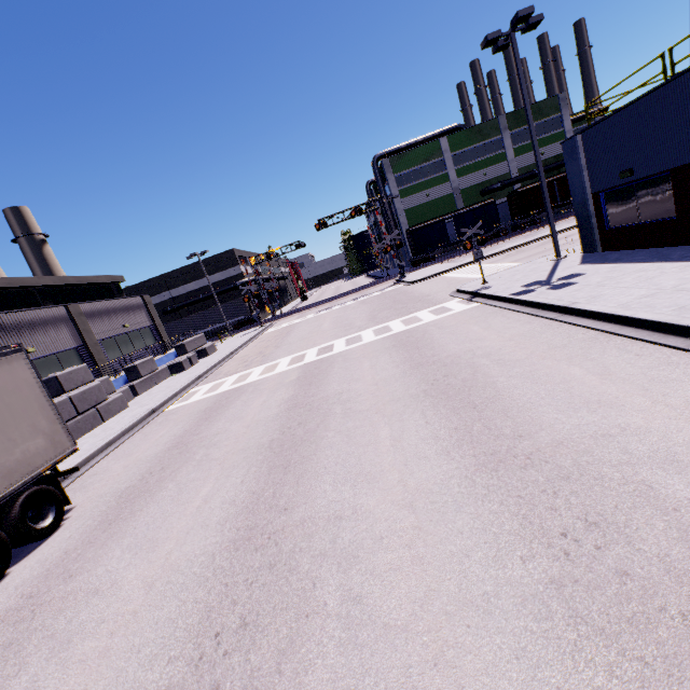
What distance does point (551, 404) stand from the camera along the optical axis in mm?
5668

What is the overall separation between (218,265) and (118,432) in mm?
40360

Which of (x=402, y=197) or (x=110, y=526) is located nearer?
(x=110, y=526)

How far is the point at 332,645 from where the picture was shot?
318 centimetres

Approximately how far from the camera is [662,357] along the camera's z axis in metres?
5.89

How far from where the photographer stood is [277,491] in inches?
235

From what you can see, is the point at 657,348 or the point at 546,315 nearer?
the point at 657,348

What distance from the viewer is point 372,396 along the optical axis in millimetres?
8672

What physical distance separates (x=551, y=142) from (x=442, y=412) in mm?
54964

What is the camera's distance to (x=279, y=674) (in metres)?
3.09

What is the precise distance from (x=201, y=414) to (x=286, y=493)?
316 inches

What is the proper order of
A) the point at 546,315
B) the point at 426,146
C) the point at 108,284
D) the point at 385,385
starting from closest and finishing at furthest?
the point at 385,385 → the point at 546,315 → the point at 108,284 → the point at 426,146

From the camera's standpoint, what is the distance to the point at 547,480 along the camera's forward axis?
4180 mm

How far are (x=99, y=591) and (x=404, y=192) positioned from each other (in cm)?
5028

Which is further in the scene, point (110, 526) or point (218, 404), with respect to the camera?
point (218, 404)

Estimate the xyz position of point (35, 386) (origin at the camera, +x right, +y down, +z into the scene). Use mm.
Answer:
(-7156, 958, 7965)

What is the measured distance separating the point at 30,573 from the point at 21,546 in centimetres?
129

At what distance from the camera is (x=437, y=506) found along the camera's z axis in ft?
14.4

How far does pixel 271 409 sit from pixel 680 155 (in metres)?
14.8

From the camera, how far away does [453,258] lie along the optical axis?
135ft

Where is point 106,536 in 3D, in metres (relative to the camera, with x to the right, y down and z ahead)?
(-4.49, 3.60, 6.49)

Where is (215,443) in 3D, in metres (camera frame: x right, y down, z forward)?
(-3.48, 2.64, 9.24)

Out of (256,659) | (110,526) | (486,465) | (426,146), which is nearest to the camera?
(256,659)
